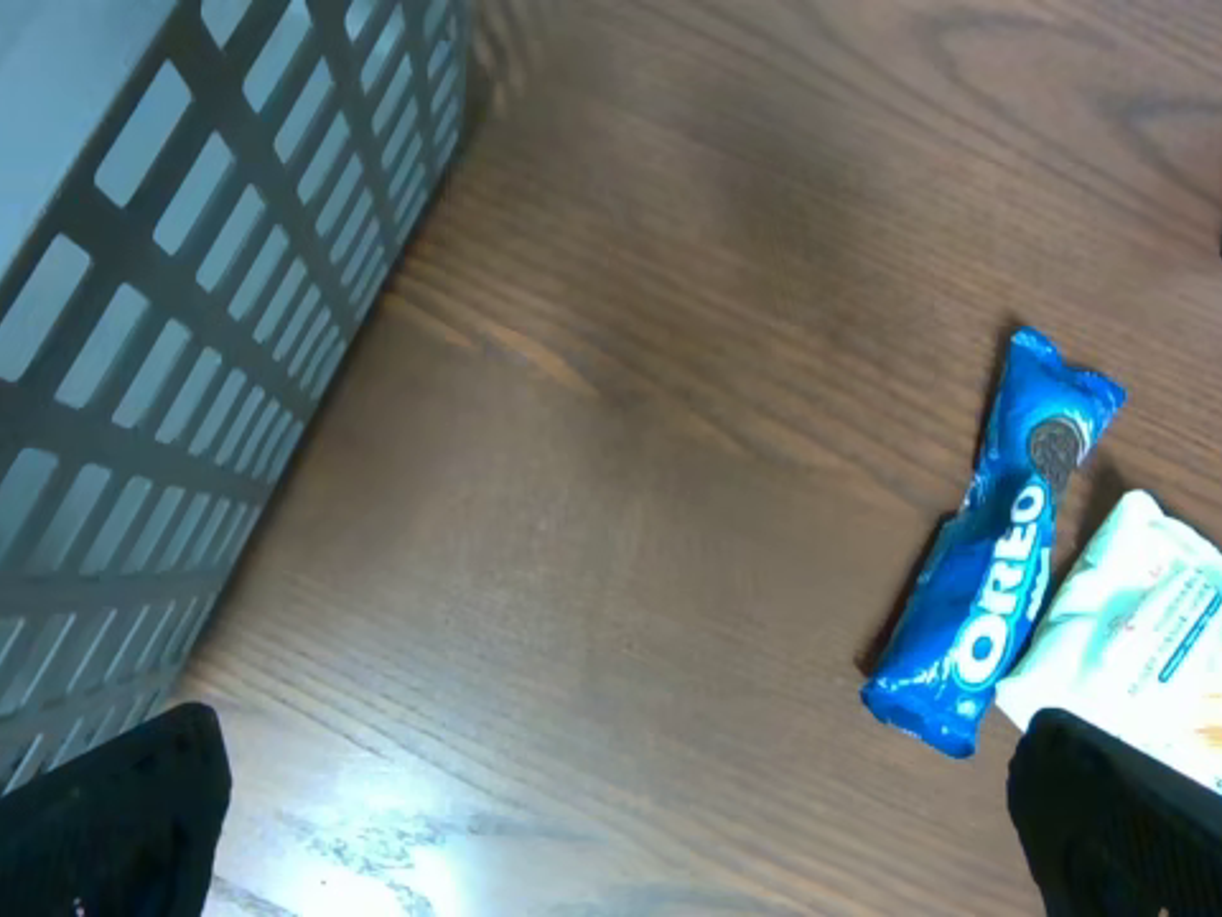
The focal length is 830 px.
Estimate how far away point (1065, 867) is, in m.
0.086
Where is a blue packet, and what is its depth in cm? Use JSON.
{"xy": [983, 576], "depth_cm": 34.4}
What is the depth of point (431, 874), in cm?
34.7
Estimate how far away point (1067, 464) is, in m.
0.353
